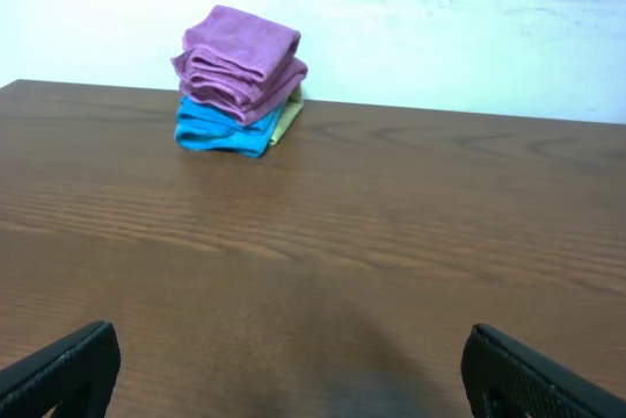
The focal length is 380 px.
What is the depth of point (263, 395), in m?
0.238
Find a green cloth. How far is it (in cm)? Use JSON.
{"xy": [286, 117], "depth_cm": 52.6}
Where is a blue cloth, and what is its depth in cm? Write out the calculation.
Pixel: (209, 131)
Endpoints: (178, 125), (274, 129)
Size in pixels = sqrt((274 - 178)**2 + (129 - 125)**2) = 96 px
Actual size ~ 11.7 cm
Depth = focal length * actual size / size in pixels = 380 * 11.7 / 96 = 46.3 cm
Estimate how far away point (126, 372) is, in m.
0.247
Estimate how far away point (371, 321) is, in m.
0.283
